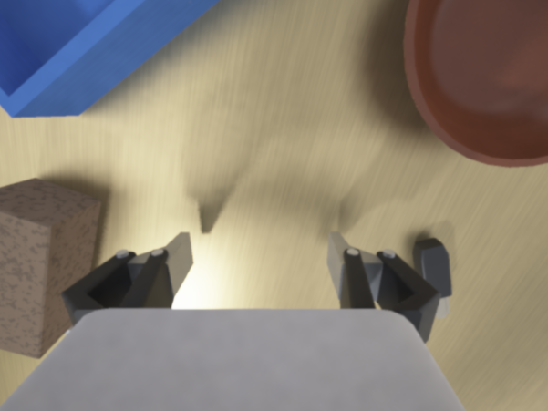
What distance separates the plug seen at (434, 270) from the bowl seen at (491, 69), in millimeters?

approximately 98 mm

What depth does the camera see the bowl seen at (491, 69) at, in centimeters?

approximately 10.9 cm

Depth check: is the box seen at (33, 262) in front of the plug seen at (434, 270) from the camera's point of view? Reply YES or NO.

YES

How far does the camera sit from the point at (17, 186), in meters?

approximately 0.122 m

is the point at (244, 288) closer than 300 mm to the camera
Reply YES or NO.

YES

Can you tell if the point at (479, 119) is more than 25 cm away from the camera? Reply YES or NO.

NO

